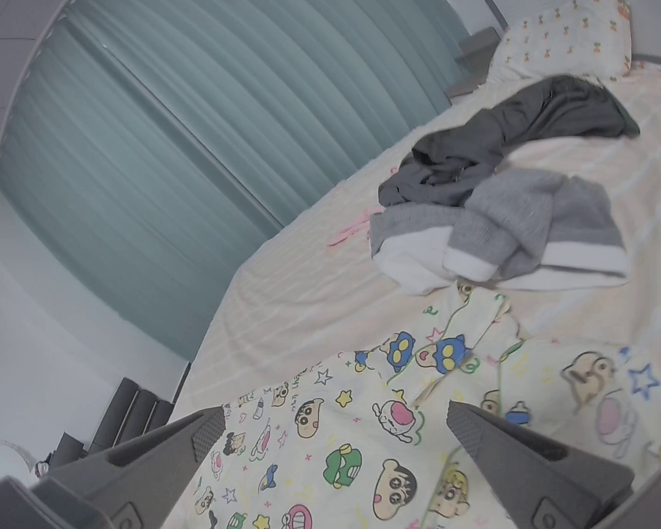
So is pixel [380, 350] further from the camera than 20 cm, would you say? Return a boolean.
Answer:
True
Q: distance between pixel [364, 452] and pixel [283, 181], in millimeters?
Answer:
1392 mm
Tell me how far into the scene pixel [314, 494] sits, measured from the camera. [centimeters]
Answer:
17.5 cm
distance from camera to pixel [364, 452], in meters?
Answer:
0.184 m
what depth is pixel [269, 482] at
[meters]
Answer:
0.212 m
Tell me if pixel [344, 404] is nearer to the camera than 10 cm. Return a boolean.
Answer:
False
